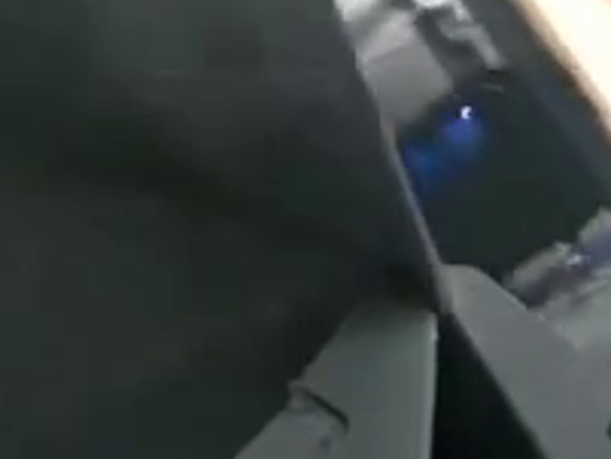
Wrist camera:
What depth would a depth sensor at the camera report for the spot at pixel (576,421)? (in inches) 2.8
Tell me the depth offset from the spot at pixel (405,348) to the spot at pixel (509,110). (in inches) 99.1
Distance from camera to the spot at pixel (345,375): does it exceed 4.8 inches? No
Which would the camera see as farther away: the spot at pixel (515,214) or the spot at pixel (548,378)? spot at pixel (515,214)
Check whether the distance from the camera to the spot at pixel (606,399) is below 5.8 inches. Yes
